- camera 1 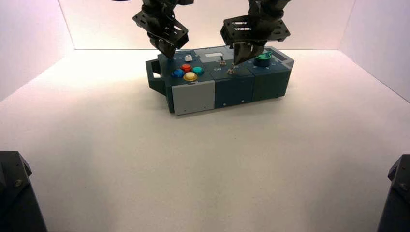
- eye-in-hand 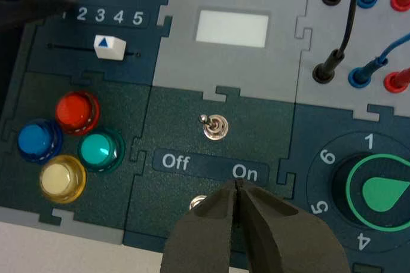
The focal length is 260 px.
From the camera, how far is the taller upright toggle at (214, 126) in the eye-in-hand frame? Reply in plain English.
I'd estimate 0.170 metres.
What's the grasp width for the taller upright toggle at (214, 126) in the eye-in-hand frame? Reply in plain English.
roughly 0.017 metres
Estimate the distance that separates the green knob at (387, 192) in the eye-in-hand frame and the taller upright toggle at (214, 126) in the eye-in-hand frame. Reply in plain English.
About 0.107 metres.
